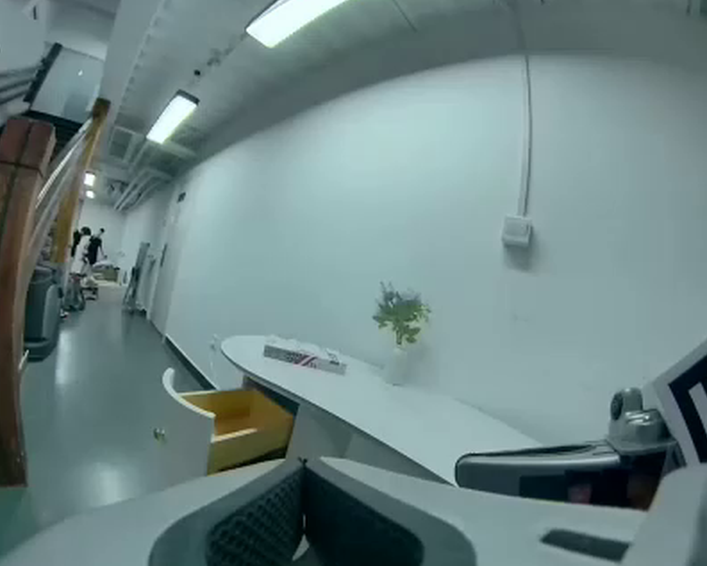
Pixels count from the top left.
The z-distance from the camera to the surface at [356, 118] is 145.8 centimeters.
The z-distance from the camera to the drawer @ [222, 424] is 65.2 centimeters.
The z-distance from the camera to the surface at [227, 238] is 202.3 centimeters.
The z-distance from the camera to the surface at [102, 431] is 86.6 centimeters.
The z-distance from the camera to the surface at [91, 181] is 312.5 centimeters.
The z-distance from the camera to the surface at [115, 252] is 366.6 centimeters.
